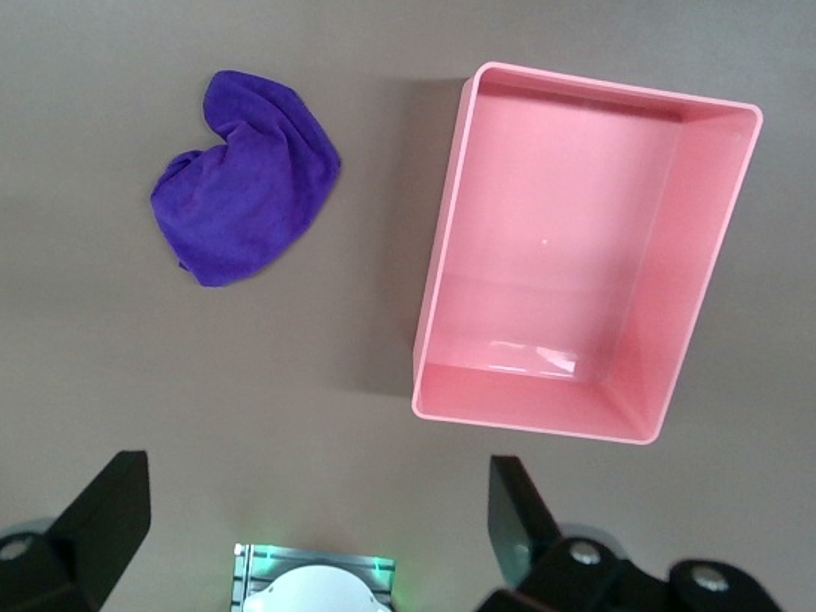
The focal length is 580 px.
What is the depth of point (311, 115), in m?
0.557
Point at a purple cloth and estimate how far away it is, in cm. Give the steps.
Position in the image: (231, 202)
Opposite edges: (195, 277), (293, 93)
Apparent span = sqrt((293 - 195)^2 + (277 - 93)^2) = 208 px
Real span: about 20.9 cm
Depth = focal length * real span / apparent span = 580 * 20.9 / 208 = 58.3 cm
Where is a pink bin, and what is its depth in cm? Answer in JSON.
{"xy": [589, 194], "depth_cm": 58.2}
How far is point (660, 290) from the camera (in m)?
0.569
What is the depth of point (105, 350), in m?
0.628
